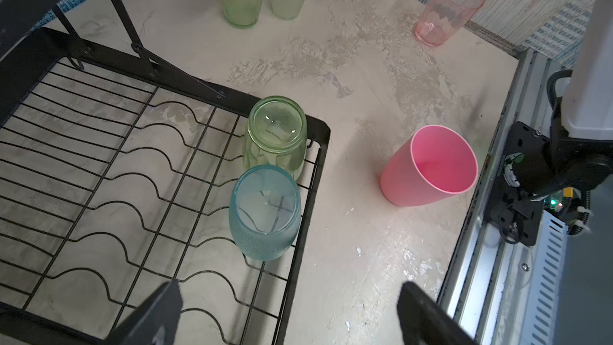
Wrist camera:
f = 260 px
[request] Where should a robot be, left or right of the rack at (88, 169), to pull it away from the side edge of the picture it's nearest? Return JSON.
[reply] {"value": "right"}
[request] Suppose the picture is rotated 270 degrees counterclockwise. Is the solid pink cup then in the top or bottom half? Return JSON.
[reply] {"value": "bottom"}
